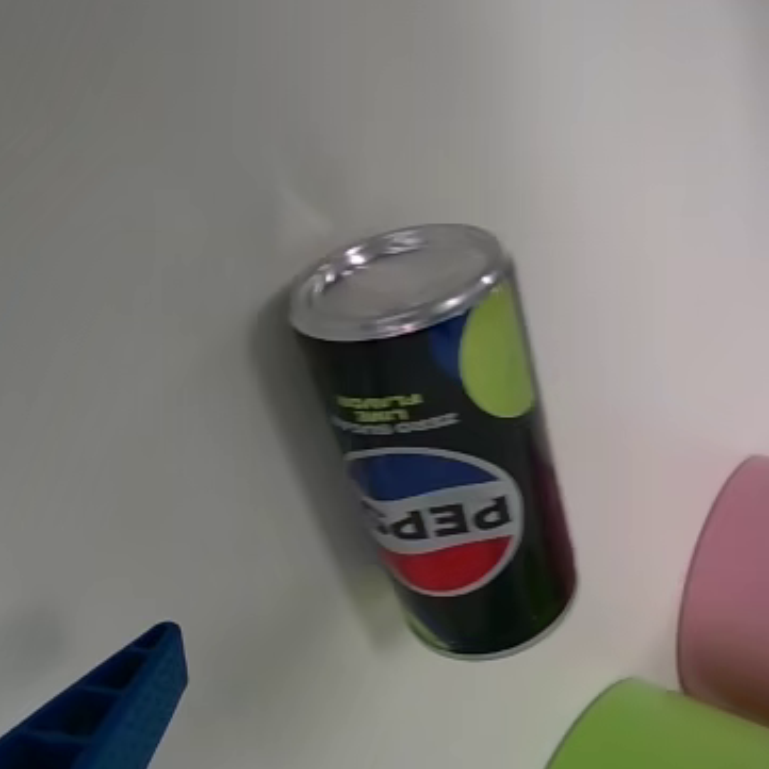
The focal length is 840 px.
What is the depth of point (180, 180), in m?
0.173
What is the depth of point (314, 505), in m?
0.220
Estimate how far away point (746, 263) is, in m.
0.431
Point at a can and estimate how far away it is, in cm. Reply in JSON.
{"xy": [435, 439], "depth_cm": 18.4}
